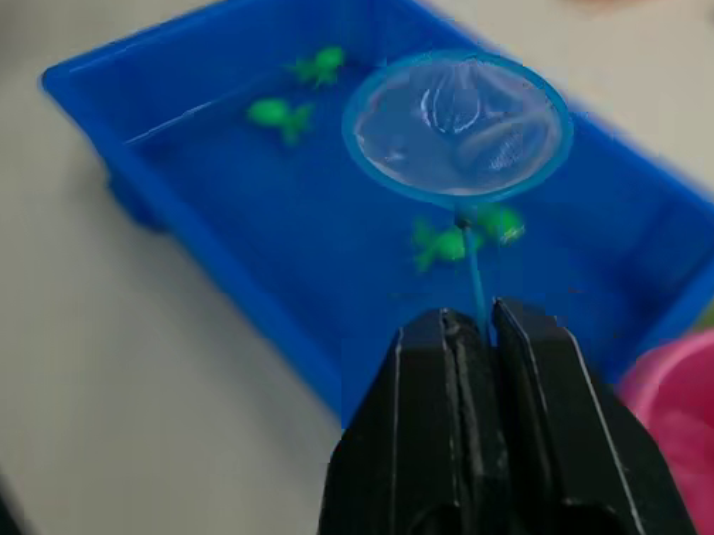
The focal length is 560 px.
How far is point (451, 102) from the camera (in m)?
0.188
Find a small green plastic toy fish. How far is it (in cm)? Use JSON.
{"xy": [276, 113], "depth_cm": 33.9}
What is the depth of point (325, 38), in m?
0.362
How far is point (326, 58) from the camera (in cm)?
36.4
